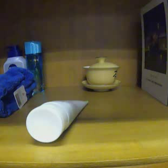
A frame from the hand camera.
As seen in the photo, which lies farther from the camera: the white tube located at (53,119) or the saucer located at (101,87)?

The saucer.

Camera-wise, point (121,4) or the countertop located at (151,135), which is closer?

The countertop located at (151,135).

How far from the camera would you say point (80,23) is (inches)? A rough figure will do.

19in.

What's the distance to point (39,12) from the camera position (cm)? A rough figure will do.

48cm.

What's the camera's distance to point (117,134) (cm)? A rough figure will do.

18cm.

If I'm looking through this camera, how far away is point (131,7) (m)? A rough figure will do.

0.48m.

